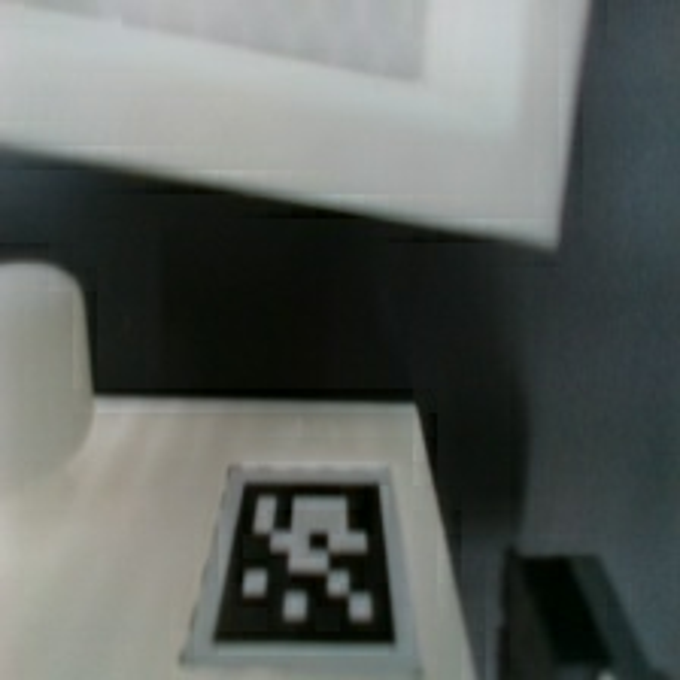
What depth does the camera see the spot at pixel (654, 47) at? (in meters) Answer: roughly 0.077 m
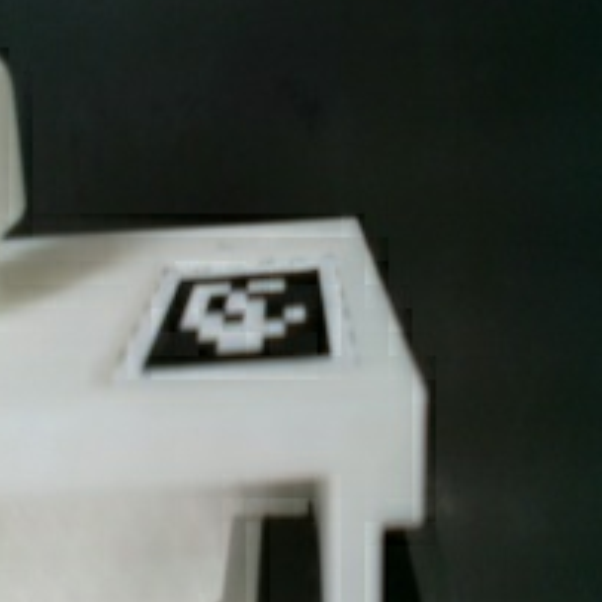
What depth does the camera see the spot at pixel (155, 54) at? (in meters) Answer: roughly 0.133 m
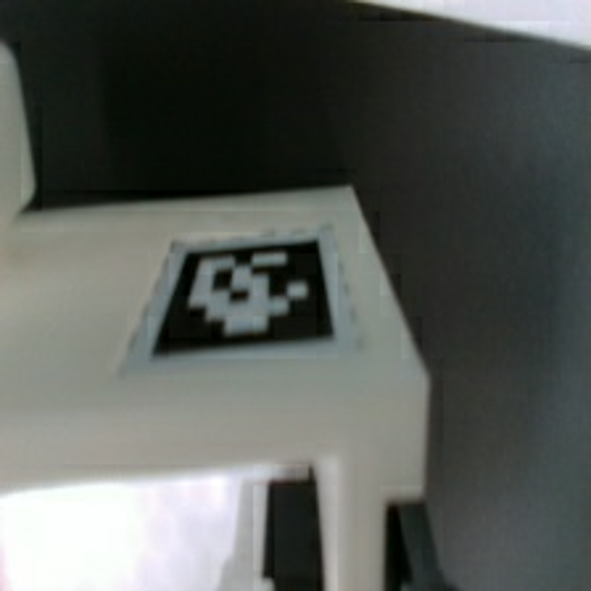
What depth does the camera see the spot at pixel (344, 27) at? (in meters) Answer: roughly 0.075 m
